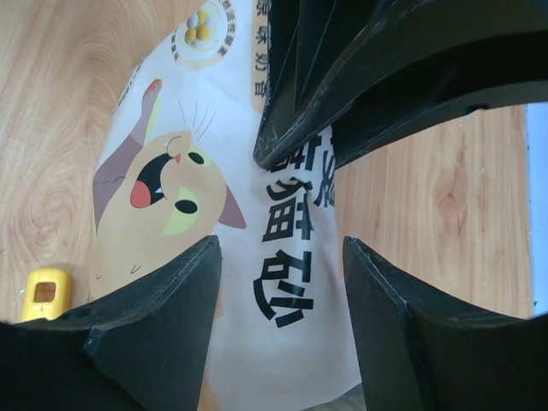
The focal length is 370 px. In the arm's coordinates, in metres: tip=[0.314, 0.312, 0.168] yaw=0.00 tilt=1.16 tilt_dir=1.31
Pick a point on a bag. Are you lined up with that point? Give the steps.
Bag: at (181, 187)
Where the gripper would land if lowered vertically: (268, 247)
Error right in the picture ≈ -0.027 m
Error up in the picture ≈ 0.030 m
Picture right, in the arm's axes = (cos(yaw), sin(yaw)) = (cos(0.00), sin(0.00)) = (1.000, 0.000)
Picture up, in the arm's axes = (-sin(yaw), cos(yaw)) = (0.000, 1.000)
Move = error right × picture right + error up × picture up = -0.027 × (1.000, 0.000) + 0.030 × (0.000, 1.000) = (-0.027, 0.030) m
New position = tip + move = (0.314, 0.312) + (-0.027, 0.030) = (0.287, 0.342) m
Distance to move = √((-0.027)² + 0.030²) = 0.040 m
Lined up (within 0.02 m)? 0.040 ≥ 0.02, so no
